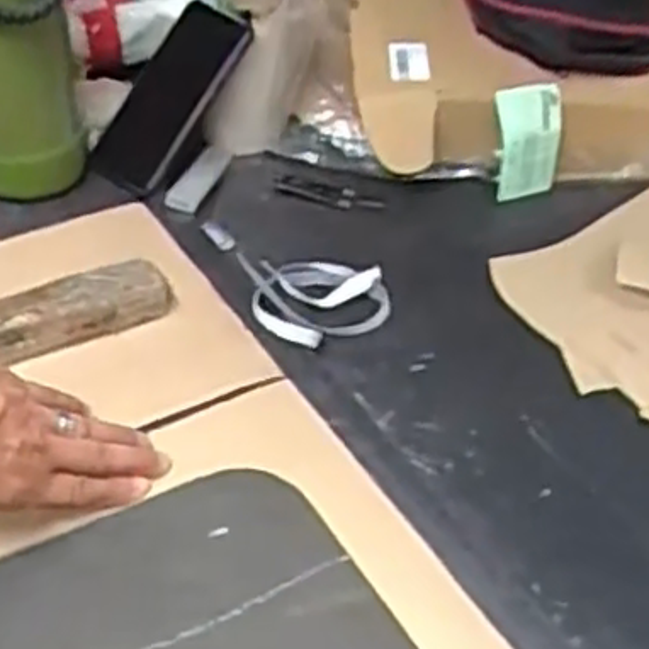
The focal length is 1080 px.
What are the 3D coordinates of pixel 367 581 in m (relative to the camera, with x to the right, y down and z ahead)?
(0.024, 0.141, 0.586)

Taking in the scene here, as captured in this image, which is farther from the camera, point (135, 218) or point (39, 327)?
point (135, 218)

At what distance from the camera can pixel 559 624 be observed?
0.591 m

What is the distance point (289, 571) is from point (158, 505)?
0.090 metres

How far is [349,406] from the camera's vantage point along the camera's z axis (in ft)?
2.306

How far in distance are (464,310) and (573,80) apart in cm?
24.0

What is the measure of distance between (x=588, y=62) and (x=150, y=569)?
602 mm

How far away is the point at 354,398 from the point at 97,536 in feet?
0.644

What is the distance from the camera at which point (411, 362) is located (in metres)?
0.757

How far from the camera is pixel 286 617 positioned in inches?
22.28

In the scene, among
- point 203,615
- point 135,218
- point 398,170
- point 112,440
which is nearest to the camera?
point 203,615

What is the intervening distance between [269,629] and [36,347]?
0.856 feet

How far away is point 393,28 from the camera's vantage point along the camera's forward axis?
1037mm

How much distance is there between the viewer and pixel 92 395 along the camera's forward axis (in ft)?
2.200

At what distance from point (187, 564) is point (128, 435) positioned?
3.59 inches

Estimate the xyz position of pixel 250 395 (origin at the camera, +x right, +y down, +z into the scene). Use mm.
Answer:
(-47, 45, 689)

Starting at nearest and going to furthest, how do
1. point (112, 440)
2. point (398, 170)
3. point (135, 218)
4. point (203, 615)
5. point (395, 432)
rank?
point (203, 615) → point (112, 440) → point (395, 432) → point (135, 218) → point (398, 170)

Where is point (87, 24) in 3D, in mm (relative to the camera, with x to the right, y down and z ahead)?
(-220, -278, 997)

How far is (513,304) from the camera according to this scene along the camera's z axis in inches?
31.82

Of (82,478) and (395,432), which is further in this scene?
(395,432)

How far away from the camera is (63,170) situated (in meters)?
0.854

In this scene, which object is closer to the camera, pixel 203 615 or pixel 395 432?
pixel 203 615

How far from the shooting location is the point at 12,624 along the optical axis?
21.82 inches
